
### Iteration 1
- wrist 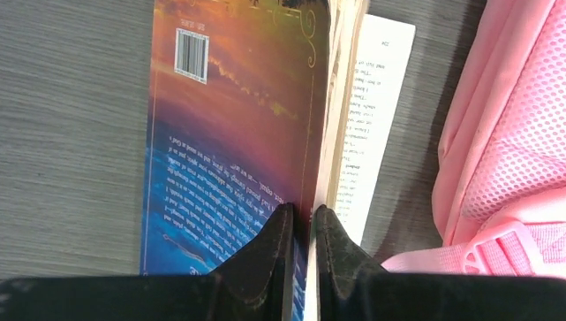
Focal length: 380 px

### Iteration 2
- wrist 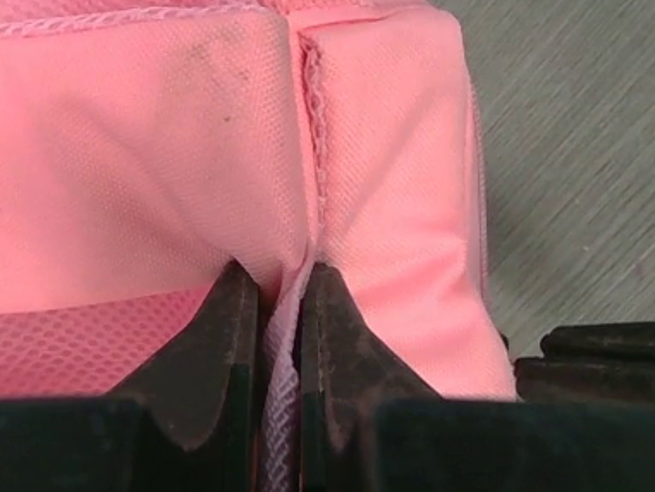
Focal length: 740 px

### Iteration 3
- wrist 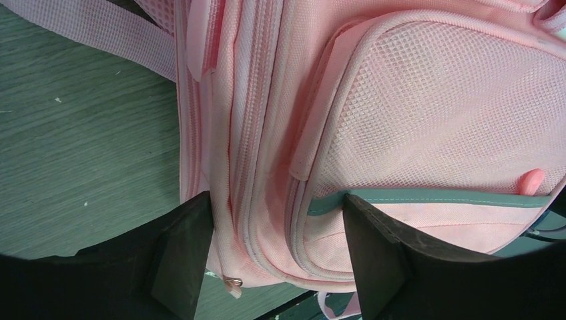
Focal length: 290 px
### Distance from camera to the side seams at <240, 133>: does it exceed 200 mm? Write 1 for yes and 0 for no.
0

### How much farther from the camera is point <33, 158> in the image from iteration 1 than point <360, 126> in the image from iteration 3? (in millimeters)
142 mm

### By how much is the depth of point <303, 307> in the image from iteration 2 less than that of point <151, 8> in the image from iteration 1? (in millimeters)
117 mm

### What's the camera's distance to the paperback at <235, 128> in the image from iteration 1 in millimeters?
144 mm

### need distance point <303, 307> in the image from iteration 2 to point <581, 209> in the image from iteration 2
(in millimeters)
209 mm

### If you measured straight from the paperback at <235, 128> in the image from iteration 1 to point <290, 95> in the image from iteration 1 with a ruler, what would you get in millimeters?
32 mm

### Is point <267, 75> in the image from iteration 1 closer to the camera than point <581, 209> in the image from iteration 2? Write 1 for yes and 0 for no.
1

